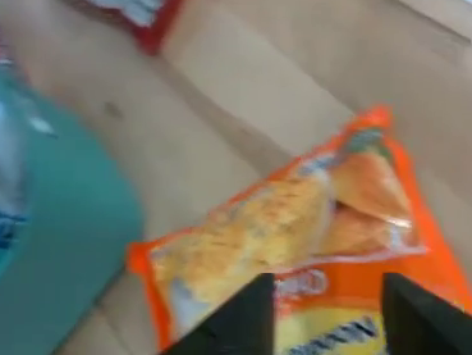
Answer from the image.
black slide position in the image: not in this picture
